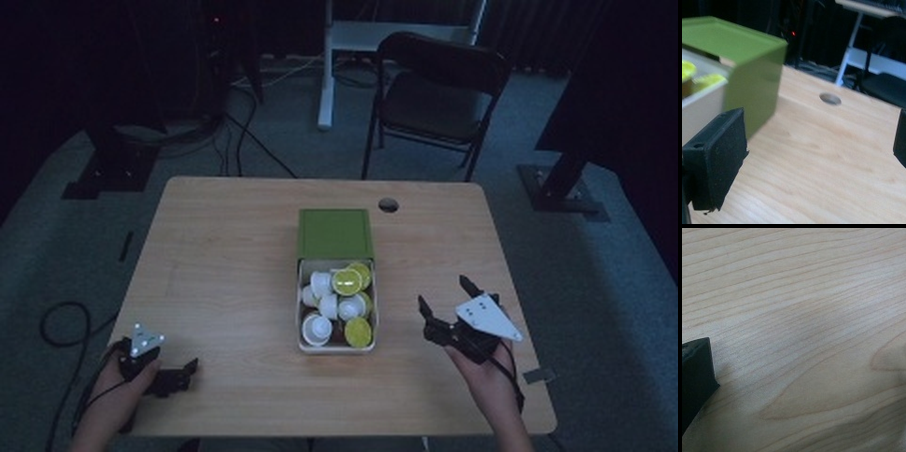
How far away from the viewer does point column 758, row 168 sit in cm? Return JSON. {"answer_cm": 25.9}
quick check: point column 832, row 17 or point column 882, row 26 closer to cam? Return JSON. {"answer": "point column 882, row 26"}
Which one's nearer, point column 799, row 178 or the green sleeve @ column 742, row 60? Return JSON. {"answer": "green sleeve @ column 742, row 60"}
